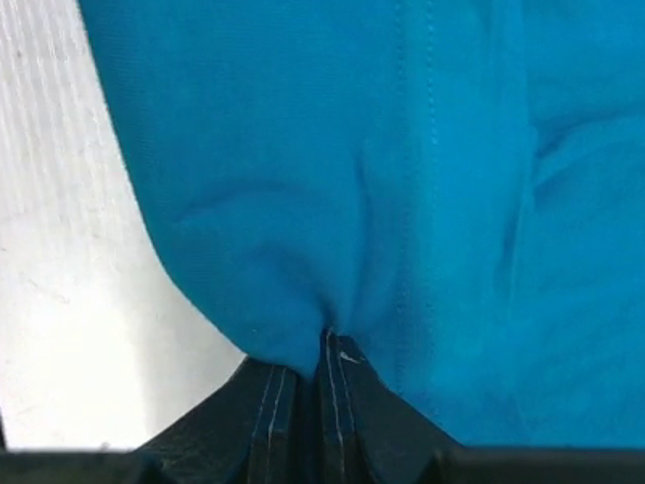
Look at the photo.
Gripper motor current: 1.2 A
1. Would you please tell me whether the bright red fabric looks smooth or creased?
It's blue, not red, and creased.
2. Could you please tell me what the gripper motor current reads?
1.2 A
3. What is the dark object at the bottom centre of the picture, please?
The gripper's fingers
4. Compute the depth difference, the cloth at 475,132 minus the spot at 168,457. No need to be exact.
0.08 m
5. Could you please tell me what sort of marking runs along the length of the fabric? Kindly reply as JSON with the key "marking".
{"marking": "lines of stitching"}
